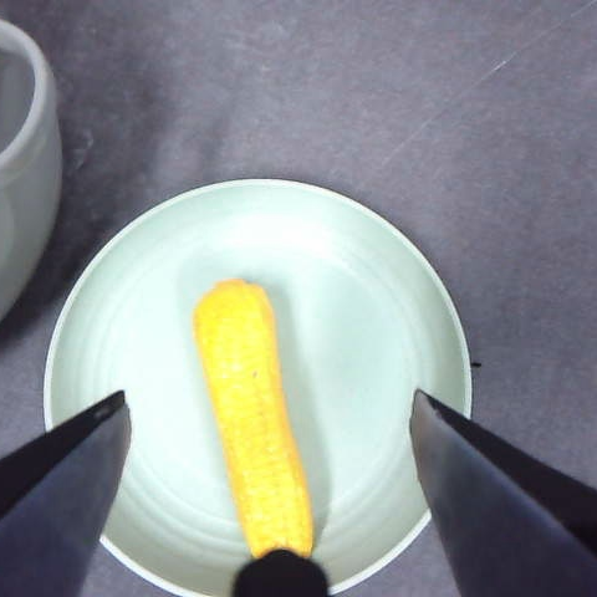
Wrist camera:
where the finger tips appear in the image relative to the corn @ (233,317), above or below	below
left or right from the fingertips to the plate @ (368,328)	right
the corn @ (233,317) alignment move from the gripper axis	left: 1.8 centimetres; down: 3.0 centimetres
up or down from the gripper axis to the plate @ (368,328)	down
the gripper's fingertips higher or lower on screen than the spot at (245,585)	higher
